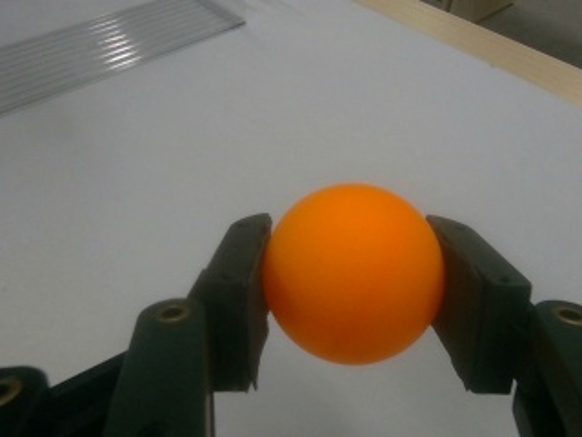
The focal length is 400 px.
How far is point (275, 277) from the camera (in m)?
0.081
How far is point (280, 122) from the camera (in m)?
0.278
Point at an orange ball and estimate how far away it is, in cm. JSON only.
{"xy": [351, 263], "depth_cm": 7.4}
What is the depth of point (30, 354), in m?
0.170
